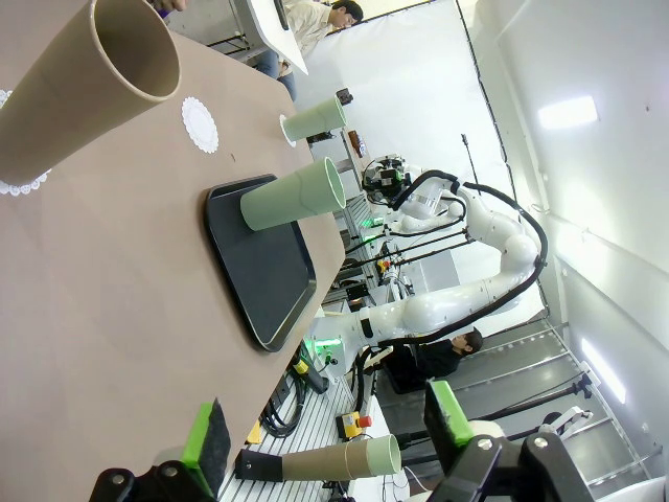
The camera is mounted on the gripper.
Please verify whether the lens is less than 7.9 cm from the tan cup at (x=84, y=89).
no
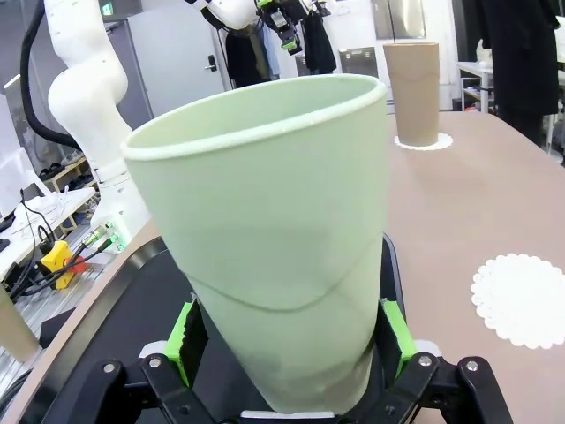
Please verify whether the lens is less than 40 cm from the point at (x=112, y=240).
no
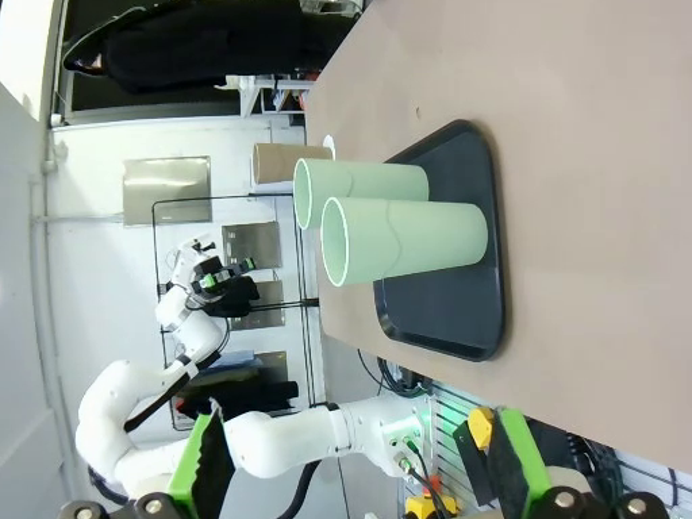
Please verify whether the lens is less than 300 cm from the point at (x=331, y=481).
no
